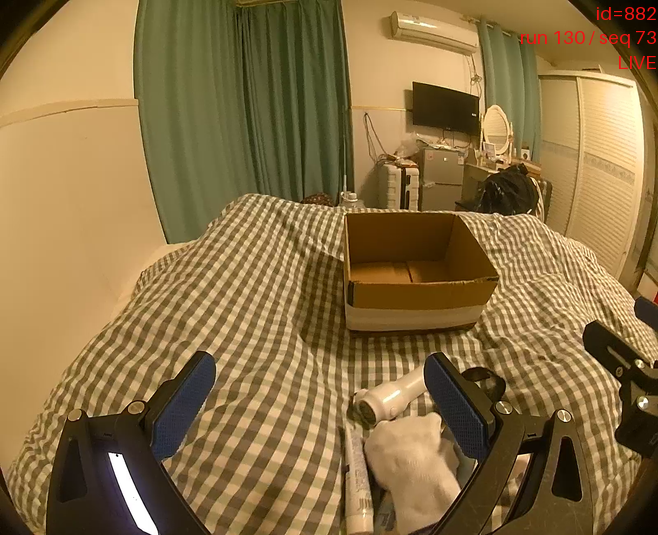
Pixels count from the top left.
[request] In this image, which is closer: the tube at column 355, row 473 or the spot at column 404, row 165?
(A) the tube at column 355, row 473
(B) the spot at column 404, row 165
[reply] (A) the tube at column 355, row 473
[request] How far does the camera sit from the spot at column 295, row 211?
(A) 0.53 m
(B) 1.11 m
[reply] (A) 0.53 m
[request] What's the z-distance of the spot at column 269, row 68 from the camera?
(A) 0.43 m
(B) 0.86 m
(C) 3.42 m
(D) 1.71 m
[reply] (D) 1.71 m
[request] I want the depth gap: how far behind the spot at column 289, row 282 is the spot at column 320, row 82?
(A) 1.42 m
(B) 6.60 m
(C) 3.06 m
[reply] (A) 1.42 m
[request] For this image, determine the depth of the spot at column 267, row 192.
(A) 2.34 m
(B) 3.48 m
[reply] (A) 2.34 m
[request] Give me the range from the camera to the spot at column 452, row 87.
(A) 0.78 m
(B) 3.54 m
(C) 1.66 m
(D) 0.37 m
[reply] (C) 1.66 m
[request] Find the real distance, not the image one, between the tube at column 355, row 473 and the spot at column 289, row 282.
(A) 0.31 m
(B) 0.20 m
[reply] (A) 0.31 m
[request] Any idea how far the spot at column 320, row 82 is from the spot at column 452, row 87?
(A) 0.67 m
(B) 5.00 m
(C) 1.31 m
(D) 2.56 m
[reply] (C) 1.31 m
